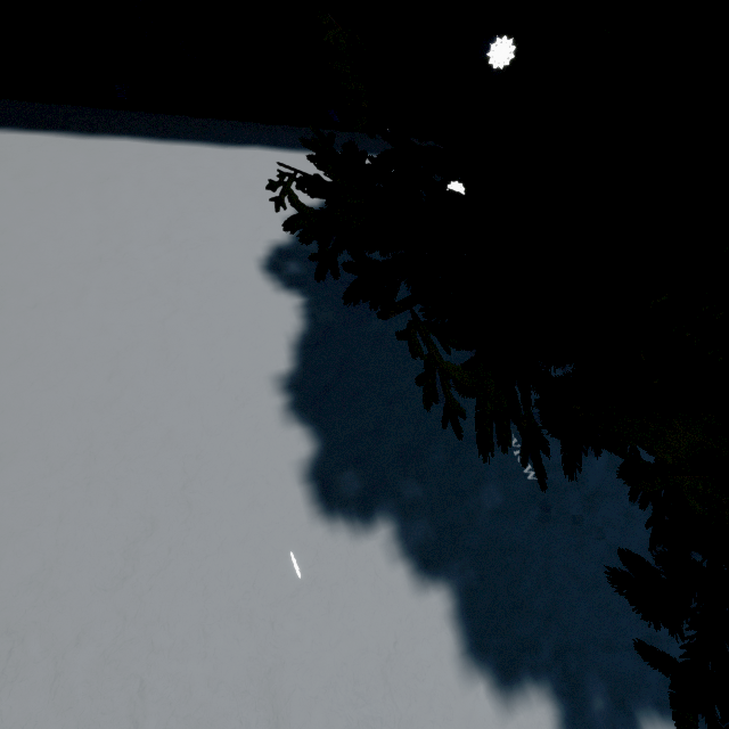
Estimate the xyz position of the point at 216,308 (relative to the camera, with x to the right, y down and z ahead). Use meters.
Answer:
(-1.21, -0.46, 2.99)

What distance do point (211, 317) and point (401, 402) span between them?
5.53ft

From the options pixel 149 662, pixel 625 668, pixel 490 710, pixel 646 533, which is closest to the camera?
pixel 149 662

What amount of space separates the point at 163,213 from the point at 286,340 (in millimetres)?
1722

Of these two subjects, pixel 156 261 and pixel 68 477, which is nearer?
pixel 68 477

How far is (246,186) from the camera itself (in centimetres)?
389

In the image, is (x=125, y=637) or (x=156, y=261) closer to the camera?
(x=125, y=637)

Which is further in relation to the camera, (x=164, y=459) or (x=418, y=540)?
(x=418, y=540)

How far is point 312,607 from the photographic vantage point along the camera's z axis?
2.11m

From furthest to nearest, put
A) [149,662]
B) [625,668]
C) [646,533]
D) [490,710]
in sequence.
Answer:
[646,533]
[625,668]
[490,710]
[149,662]

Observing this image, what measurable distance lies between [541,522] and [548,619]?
2.03ft

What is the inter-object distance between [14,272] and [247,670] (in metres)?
3.10

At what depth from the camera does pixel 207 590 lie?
203cm

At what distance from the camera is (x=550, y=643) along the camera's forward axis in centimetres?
236

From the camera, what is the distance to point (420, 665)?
6.95 ft

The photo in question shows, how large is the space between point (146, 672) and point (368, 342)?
250 cm

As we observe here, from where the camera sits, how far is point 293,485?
2.43m

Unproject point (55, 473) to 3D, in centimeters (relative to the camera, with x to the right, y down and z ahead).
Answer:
(-179, 63, 212)

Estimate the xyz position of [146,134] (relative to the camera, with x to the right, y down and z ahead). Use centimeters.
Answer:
(-230, -243, 385)

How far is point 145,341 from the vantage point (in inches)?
105

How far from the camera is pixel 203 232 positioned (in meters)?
3.36

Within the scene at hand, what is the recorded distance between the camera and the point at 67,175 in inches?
129

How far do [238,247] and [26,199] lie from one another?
66.8 inches
